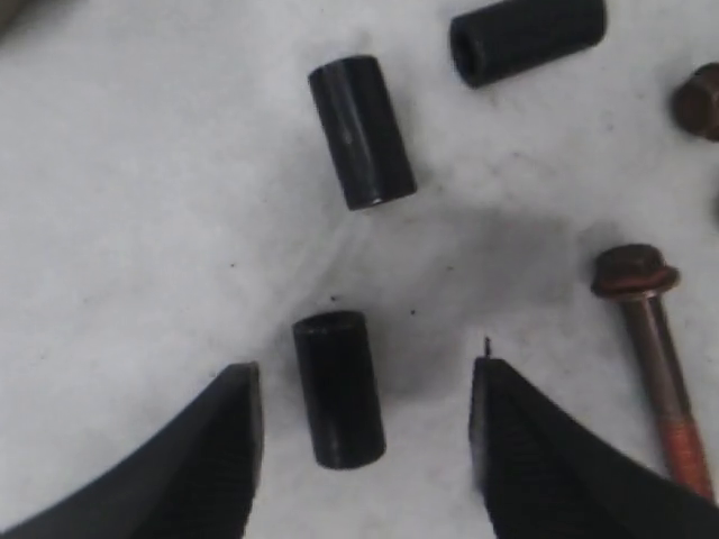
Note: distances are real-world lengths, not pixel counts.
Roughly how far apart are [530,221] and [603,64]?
0.046 meters

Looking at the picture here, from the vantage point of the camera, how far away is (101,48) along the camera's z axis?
0.440ft

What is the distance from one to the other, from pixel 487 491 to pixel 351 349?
41 millimetres

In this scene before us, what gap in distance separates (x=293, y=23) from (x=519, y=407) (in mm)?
104

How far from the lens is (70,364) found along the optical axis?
5.32 inches

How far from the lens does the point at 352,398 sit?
12.9 centimetres

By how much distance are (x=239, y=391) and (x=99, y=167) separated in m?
0.070

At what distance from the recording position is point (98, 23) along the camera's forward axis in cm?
13.4

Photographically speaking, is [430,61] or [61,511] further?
[430,61]

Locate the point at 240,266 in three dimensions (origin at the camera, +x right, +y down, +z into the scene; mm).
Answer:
(-30, 5, 139)

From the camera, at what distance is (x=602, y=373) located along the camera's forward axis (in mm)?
150

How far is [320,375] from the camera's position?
0.128 metres

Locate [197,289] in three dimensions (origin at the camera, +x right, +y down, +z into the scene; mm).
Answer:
(-40, 11, 138)

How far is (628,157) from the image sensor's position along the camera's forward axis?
0.149m

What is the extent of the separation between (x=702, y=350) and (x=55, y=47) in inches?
7.22

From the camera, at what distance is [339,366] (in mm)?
128

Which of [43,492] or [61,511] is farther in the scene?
[43,492]

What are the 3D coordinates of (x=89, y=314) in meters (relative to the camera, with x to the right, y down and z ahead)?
(-0.066, 0.017, 0.135)

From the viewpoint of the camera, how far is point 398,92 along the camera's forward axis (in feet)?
0.465
